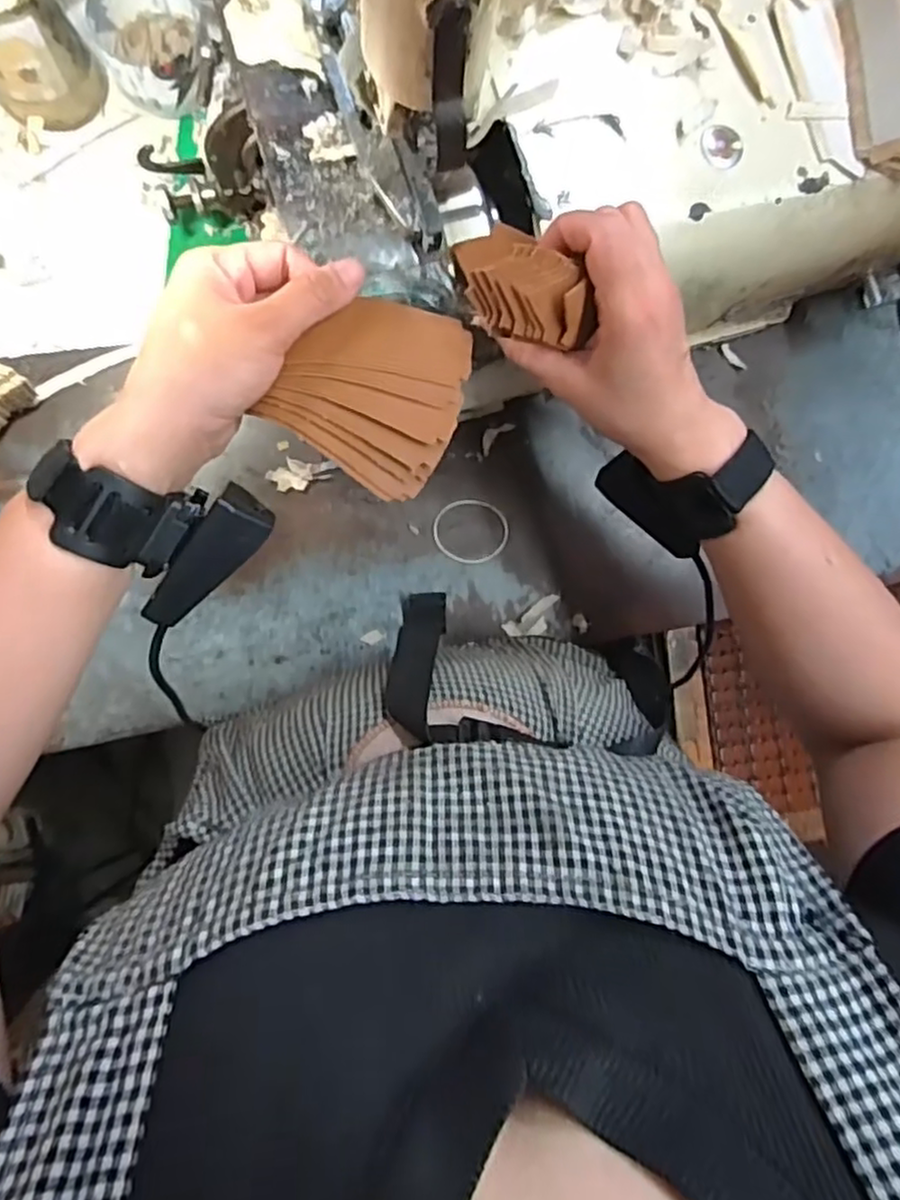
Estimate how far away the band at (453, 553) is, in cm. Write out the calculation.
Opposite edges: (431, 532), (510, 532)
Physical span ~ 5.6 cm
Apparent span = 510 - 431 = 79 px
Focal length ~ 700 px
Distance from the camera = focal length * physical span / apparent span = 700 * 5.6 / 79 = 49.6 cm
